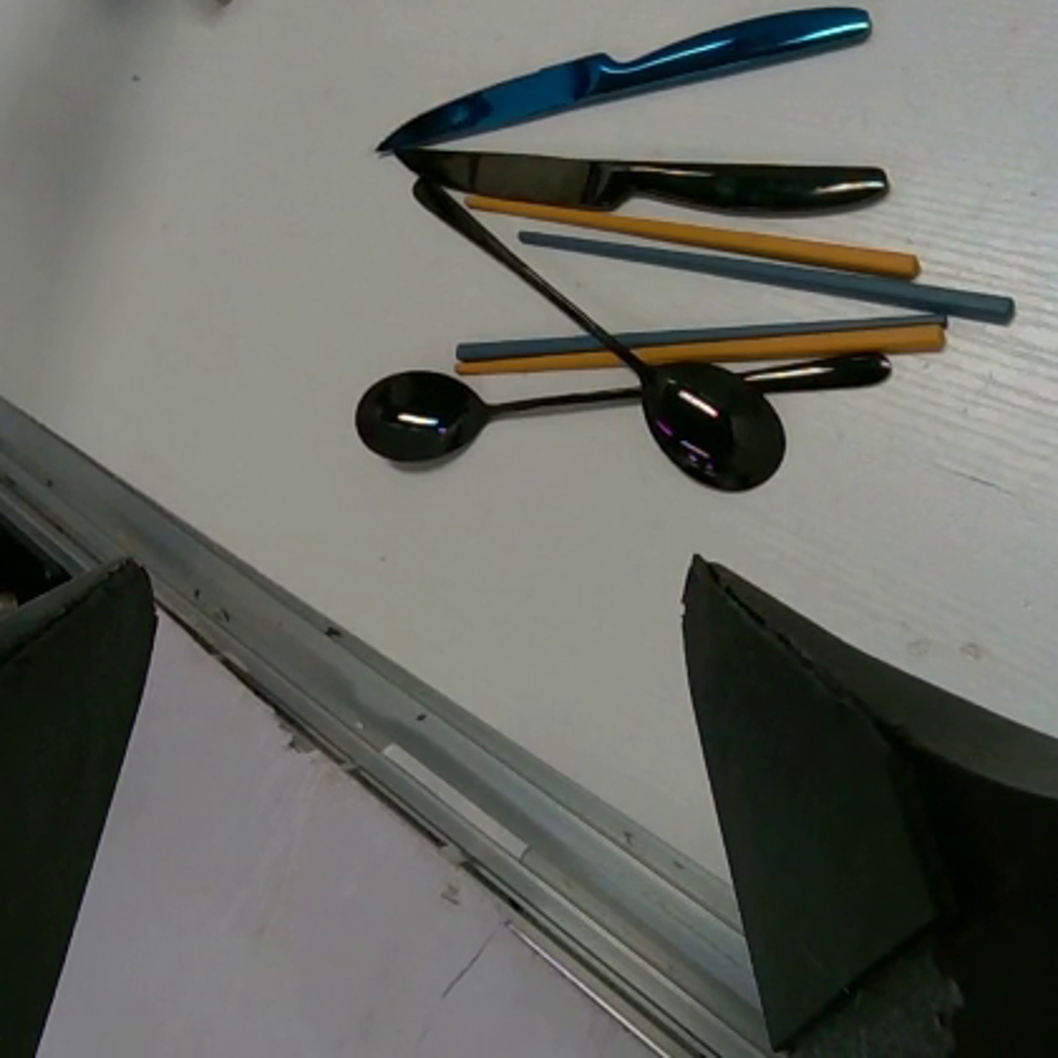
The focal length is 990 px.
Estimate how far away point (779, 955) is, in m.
0.106
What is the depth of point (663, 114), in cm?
38.4
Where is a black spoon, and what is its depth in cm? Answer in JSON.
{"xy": [416, 414], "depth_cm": 40.6}
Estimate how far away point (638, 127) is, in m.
0.389
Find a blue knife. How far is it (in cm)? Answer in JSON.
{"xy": [787, 36], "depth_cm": 35.8}
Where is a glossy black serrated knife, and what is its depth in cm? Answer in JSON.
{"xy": [522, 177], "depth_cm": 41.4}
